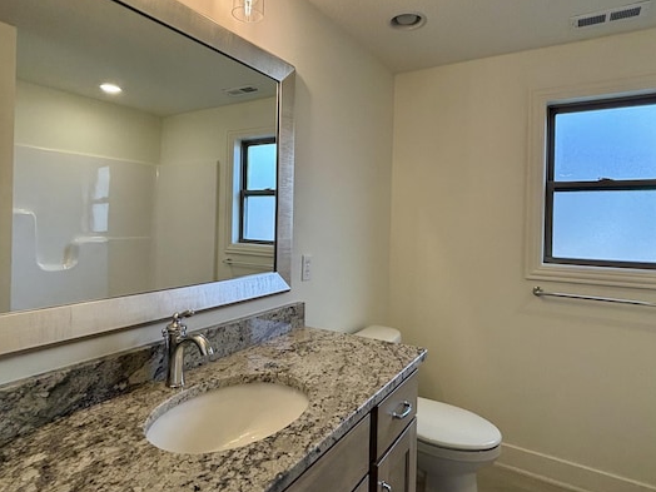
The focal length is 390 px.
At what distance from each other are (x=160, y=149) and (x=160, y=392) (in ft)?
2.23

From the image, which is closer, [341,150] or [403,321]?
[341,150]

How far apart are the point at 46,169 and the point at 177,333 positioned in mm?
506

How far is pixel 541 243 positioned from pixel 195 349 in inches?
71.6

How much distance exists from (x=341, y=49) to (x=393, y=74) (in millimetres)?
663

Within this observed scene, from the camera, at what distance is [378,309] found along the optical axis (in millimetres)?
2433

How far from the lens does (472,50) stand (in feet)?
6.80

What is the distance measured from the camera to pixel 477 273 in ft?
7.39

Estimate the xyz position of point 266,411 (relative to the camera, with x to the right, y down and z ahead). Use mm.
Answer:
(-175, 468, 1132)

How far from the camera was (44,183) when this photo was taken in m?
0.90

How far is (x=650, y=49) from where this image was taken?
5.83ft

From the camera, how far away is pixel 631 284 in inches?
73.6

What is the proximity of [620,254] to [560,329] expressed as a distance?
50cm

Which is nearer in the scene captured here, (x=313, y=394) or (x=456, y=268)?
(x=313, y=394)

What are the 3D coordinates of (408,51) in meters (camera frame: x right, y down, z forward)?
(0.46, -1.10, 2.12)

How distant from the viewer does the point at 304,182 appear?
66.2 inches

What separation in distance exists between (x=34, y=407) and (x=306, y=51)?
1.53 meters

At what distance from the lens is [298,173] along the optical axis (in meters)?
1.64

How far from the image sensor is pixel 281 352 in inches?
53.6

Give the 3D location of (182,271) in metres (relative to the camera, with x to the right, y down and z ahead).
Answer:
(-0.45, 0.08, 1.22)

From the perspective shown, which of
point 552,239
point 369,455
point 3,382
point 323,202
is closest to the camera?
point 3,382

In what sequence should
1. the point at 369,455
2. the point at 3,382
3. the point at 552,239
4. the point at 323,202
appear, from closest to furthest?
the point at 3,382
the point at 369,455
the point at 323,202
the point at 552,239

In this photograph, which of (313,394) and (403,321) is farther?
(403,321)
